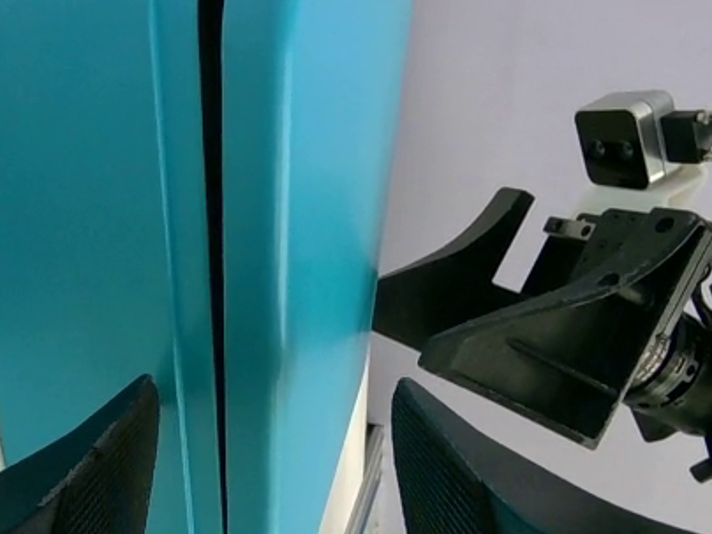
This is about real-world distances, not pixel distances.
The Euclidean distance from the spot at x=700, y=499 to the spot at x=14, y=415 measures 82.9 centimeters.
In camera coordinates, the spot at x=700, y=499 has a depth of 80.2 centimeters.
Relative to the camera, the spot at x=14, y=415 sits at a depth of 15.9 centimeters.
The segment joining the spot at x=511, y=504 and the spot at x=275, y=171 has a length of 7.3 centimeters.
